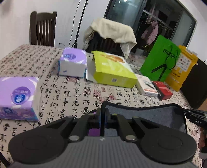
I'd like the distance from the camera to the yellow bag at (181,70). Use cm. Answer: 49.9
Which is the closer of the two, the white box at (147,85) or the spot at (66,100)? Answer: spot at (66,100)
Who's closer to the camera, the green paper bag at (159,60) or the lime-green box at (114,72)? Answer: lime-green box
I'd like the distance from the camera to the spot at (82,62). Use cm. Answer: 32.5
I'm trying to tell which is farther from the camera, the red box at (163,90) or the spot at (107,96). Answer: red box at (163,90)
